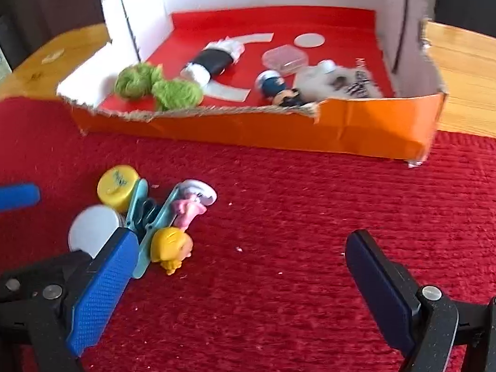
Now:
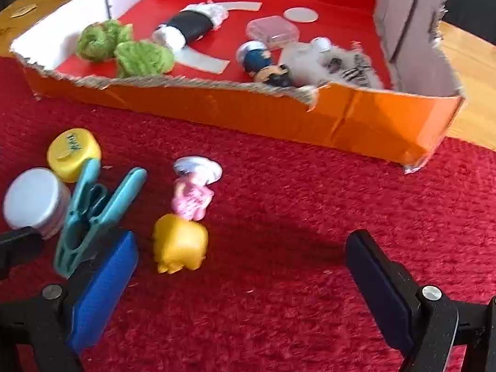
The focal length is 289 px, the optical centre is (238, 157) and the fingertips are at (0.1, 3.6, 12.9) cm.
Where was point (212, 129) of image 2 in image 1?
[240, 148]
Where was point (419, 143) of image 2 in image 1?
[415, 140]
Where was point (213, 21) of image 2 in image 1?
[232, 55]
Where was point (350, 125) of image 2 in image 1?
[351, 132]
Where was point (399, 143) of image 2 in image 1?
[397, 142]
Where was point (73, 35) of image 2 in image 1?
[109, 77]
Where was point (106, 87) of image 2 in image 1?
[150, 120]
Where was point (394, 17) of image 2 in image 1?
[391, 31]
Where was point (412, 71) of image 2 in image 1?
[410, 78]
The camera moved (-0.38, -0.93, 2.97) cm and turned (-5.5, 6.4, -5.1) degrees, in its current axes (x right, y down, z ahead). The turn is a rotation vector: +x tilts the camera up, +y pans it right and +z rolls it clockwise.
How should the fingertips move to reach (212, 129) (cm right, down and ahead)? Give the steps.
Match in image 1: (240, 148)
Lens distortion: small
With the camera's turn undone = (240, 148) rotated by (5.5, -6.4, 5.1) degrees = (210, 119)
Parallax in y = 119 - 129 = -10 px
Pixels from centre = 119 - 157 = -38 px
Depth = (focal length * move down - pixels from centre * move ahead) / parallax = (289 * (-0.93) - (-38) * 2.97) / (-10) = (-268.77 - (-112.86)) / (-10) = -155.91 / (-10) = 15.6 cm
Right of the camera = (x - centre x) * depth / focal length = (212 - 238) * 15.6 / 289 = -1.4 cm
Down from the camera = (y - centre y) * depth / focal length = (129 - 157) * 15.6 / 289 = -1.5 cm
From the fingertips = (right, down, depth) - fingertips = (-1.4, -1.5, 15.6) - (0.1, 3.6, 12.9) = (-1.5, -5.1, 2.7) cm
Between the fingers? no
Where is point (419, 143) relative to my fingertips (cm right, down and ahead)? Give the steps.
Match in image 1: (415, 140)
Lens distortion: noticeable, but triangulation still works here
With the camera's turn undone = (415, 140) rotated by (5.5, -6.4, 5.1) degrees = (376, 127)
Parallax in x = 376 - 419 = -43 px
Pixels from centre = 376 - 238 = 138 px
Depth = (focal length * move right - pixels from centre * move ahead) / parallax = (289 * (-0.38) - 138 * 2.97) / (-43) = (-109.82 - 409.86) / (-43) = -519.68 / (-43) = 12.1 cm
Right of the camera ≈ 8.9 cm
Down from the camera ≈ -0.6 cm
From the fingertips = (right, down, depth) - fingertips = (8.9, -0.6, 12.1) - (0.1, 3.6, 12.9) = (8.8, -4.2, -0.8) cm
Between the fingers? no
